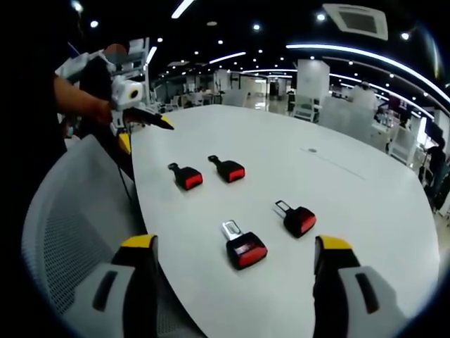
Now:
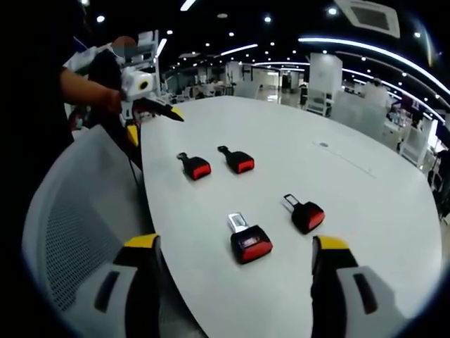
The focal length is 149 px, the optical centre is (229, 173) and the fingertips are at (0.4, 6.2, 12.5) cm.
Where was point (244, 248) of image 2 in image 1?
[240, 254]
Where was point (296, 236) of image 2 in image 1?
[289, 241]
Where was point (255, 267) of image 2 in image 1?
[251, 272]
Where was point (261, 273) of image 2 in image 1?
[257, 278]
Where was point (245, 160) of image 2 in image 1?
[235, 169]
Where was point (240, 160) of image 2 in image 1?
[231, 169]
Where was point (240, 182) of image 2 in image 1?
[232, 191]
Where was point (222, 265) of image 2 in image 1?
[218, 272]
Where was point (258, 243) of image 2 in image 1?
[253, 249]
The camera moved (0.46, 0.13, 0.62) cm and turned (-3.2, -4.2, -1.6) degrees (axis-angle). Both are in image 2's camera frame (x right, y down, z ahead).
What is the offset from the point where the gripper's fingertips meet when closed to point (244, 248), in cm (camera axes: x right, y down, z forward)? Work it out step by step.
Same point in image 1: (240, 254)
Lens distortion: too large to triangulate
Estimated depth: about 17.9 cm
Right of the camera: about 2.0 cm
Down from the camera: about 9.9 cm
From the fingertips = (right, down, depth) - fingertips = (2.0, 9.9, 17.9) - (0.4, 6.2, 12.5) = (1.6, 3.7, 5.4) cm
If I closed now, would that point be between the fingertips? no
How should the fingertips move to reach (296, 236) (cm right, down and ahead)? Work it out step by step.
Same point in image 1: (289, 241)
Lens distortion: too large to triangulate
Estimated depth: about 21.3 cm
Right of the camera: about 11.0 cm
Down from the camera: about 10.6 cm
From the fingertips = (right, down, depth) - fingertips = (11.0, 10.6, 21.3) - (0.4, 6.2, 12.5) = (10.6, 4.4, 8.8) cm
If I closed now, would that point be between the fingertips? no
